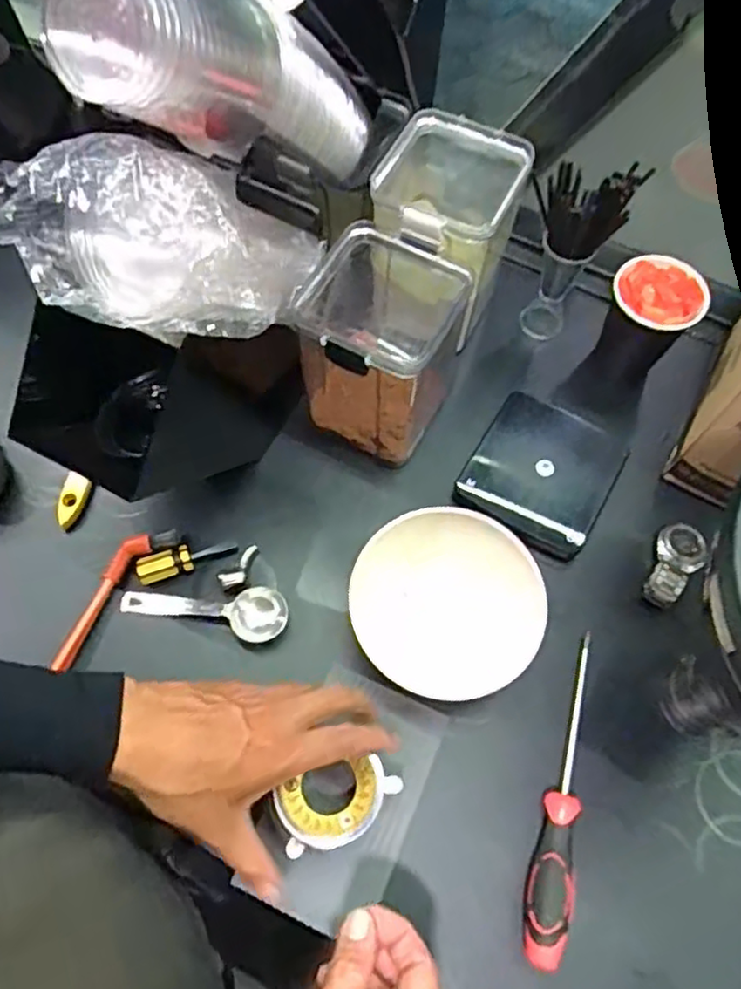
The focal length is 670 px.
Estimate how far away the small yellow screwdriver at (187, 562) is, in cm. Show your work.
Edges: (136, 578), (237, 546)
True span across the line of sight ~ 8.7 cm
Span in the image = sqrt((237 - 136)**2 + (578 - 546)**2) = 106 px
Distance = focal length * true span / span in the image = 670 * 8.7 / 106 = 55.0 cm
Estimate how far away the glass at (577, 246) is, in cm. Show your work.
Edges: (636, 162), (538, 340)
True span across the line of sight ~ 17.8 cm
Span in the image = sqrt((636 - 538)**2 + (340 - 162)**2) = 203 px
Distance = focal length * true span / span in the image = 670 * 17.8 / 203 = 58.7 cm
